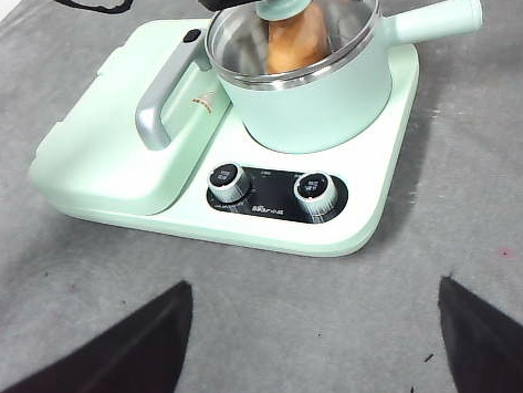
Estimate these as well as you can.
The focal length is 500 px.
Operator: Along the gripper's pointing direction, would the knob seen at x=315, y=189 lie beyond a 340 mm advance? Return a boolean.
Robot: False
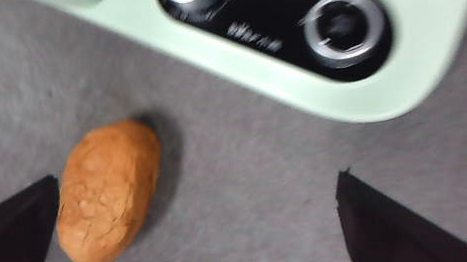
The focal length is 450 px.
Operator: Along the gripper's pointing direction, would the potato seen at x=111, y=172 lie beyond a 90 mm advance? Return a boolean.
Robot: True
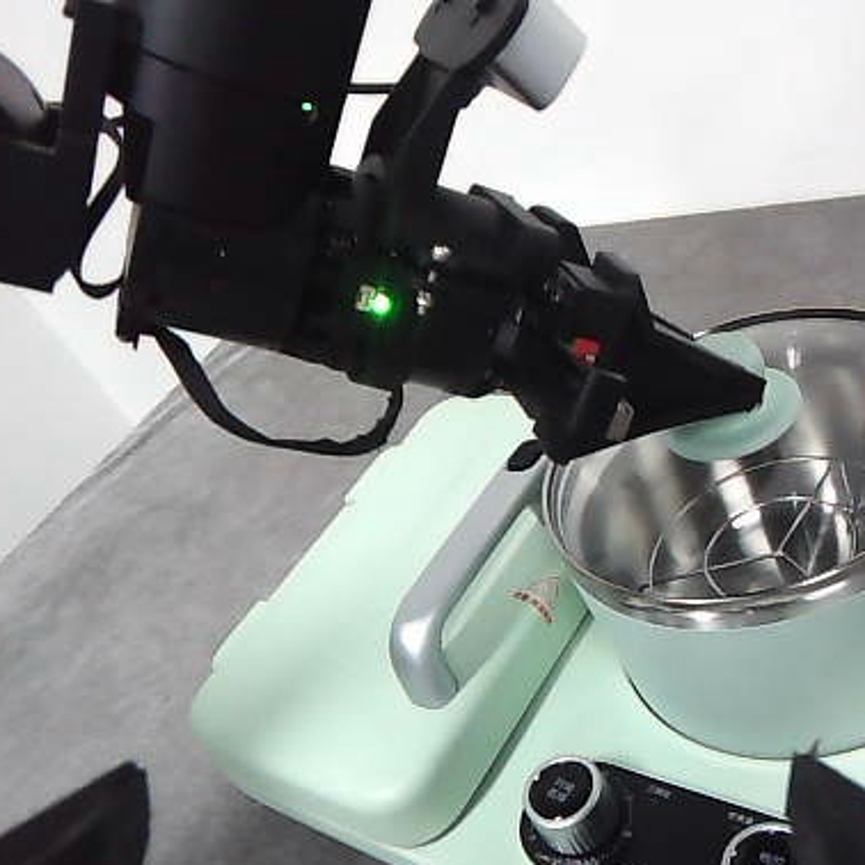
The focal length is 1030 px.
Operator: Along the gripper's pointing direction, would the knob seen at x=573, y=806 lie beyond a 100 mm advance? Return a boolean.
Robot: True
